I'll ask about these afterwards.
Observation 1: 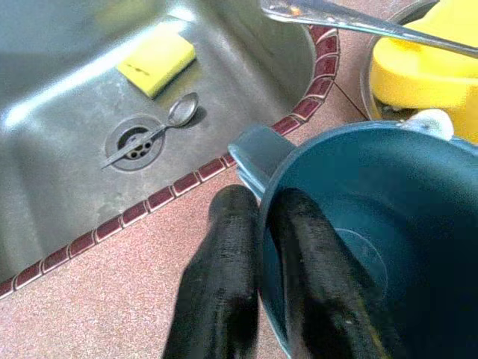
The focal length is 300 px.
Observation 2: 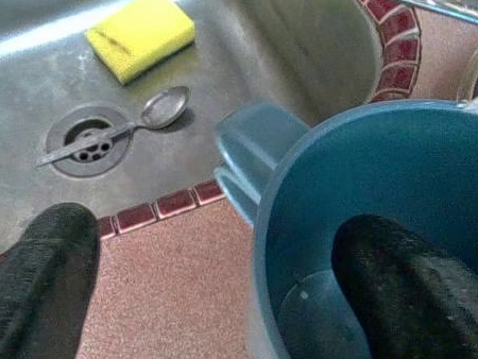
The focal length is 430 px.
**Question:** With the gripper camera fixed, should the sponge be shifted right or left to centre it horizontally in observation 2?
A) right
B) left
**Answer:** A

